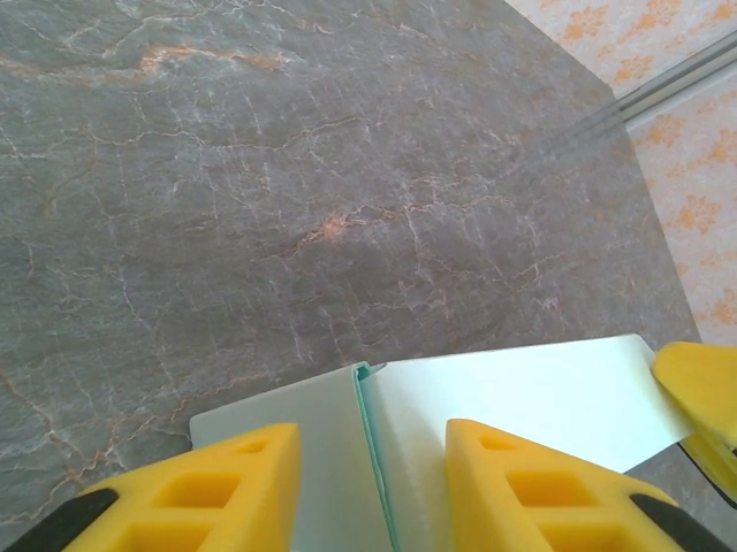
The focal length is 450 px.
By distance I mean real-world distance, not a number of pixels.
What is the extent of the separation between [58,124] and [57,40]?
0.04 m

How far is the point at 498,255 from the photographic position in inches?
13.09

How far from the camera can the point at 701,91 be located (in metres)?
0.65

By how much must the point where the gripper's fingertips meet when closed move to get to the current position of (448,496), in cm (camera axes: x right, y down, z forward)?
(1.7, 1.3, 0.4)

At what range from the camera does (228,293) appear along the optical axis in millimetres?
192

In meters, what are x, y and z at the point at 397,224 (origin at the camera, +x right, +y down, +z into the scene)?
(0.021, -0.031, 0.273)

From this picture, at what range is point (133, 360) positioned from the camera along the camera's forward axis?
0.527 ft

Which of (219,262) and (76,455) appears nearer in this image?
(76,455)

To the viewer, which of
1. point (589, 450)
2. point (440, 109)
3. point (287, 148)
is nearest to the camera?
point (589, 450)

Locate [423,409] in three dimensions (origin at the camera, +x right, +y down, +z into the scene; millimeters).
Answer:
(15, 33, 111)

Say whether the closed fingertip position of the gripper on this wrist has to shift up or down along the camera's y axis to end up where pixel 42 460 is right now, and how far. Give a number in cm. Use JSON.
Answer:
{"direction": "down", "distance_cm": 2.1}

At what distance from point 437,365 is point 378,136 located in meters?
0.20

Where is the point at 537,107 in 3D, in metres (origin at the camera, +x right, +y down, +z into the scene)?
(0.184, -0.179, 0.475)

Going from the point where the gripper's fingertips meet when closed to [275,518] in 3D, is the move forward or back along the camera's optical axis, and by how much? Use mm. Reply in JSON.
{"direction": "back", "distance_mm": 17}

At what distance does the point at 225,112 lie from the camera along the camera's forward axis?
0.22 metres

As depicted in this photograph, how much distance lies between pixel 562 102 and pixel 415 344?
1.388ft

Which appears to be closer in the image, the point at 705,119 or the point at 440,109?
the point at 440,109

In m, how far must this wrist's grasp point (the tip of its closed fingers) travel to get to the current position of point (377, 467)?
0.01

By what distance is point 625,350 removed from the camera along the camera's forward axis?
0.18 meters

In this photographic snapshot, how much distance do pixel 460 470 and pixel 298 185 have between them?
0.598 feet

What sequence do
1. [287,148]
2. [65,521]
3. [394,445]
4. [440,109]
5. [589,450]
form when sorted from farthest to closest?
1. [440,109]
2. [287,148]
3. [589,450]
4. [394,445]
5. [65,521]

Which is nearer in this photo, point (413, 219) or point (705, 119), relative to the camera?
point (413, 219)

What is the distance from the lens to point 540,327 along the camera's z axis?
0.34 m

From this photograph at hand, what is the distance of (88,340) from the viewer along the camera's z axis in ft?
0.51

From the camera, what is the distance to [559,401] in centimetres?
14.3

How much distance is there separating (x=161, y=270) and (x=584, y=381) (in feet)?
0.53

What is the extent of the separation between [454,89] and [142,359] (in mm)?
322
